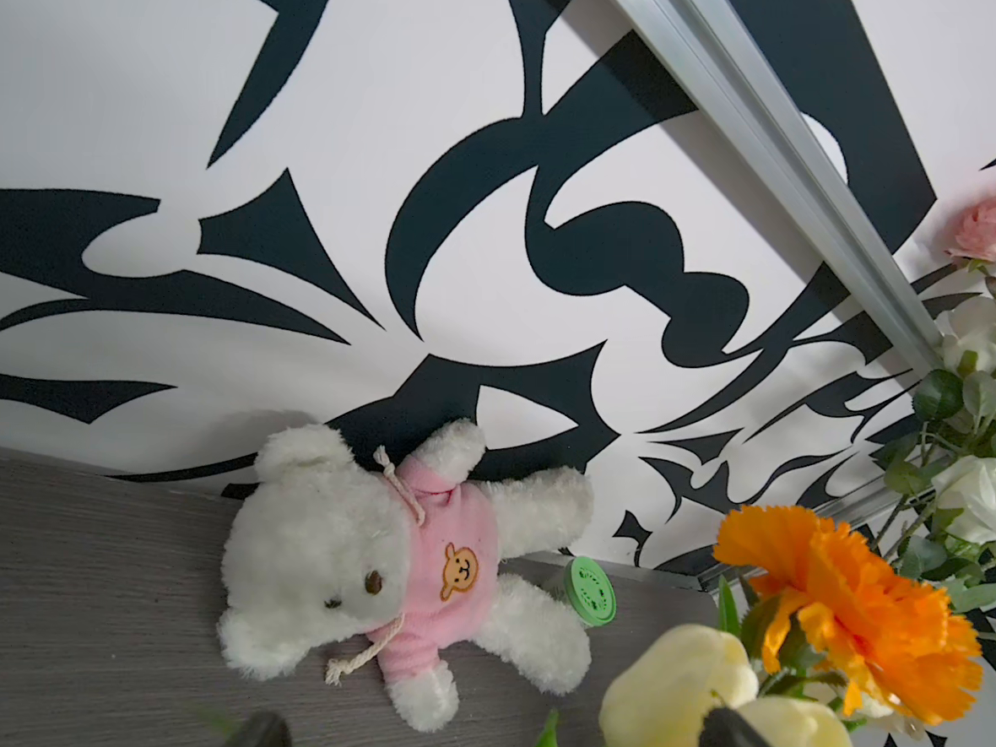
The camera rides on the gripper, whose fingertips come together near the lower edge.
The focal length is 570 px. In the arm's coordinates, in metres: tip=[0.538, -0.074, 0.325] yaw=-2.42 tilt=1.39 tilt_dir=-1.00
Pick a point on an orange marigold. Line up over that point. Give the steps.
Orange marigold: pixel (882, 623)
Spot straight below the gripper: below the image
Gap right in the image: about 0.100 m
Gap up in the image: about 0.041 m
Image right, in the arm's axes = (cos(yaw), sin(yaw)) = (cos(-2.42), sin(-2.42)) = (-0.751, -0.661)
Image up, in the arm's axes = (-sin(yaw), cos(yaw)) = (0.661, -0.751)
Move = gap right * image right + gap up * image up = 0.100 * (-0.751, -0.661) + 0.041 * (0.661, -0.751) = (-0.048, -0.097) m
Goal = tip + move = (0.538, -0.074) + (-0.048, -0.097) = (0.490, -0.171) m
Length of the move = sqrt((-0.048)^2 + (-0.097)^2) = 0.108 m
Lined up before moving (within 0.02 m)? 0.108 >= 0.02, so no
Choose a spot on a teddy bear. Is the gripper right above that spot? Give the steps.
Teddy bear: pixel (353, 553)
Spot straight below the gripper: below the image
Gap right in the image: about 0.054 m
Gap up in the image: about 0.180 m
Image right, in the arm's axes = (cos(yaw), sin(yaw)) = (cos(-2.42), sin(-2.42)) = (-0.751, -0.661)
Image up, in the arm's axes = (-sin(yaw), cos(yaw)) = (0.661, -0.751)
Move = gap right * image right + gap up * image up = 0.054 * (-0.751, -0.661) + 0.180 * (0.661, -0.751) = (0.078, -0.171) m
Goal = tip + move = (0.538, -0.074) + (0.078, -0.171) = (0.616, -0.245) m
Length of the move = sqrt(0.078^2 + (-0.171)^2) = 0.188 m
Lined up (within 0.02 m)? 0.188 >= 0.02, so no
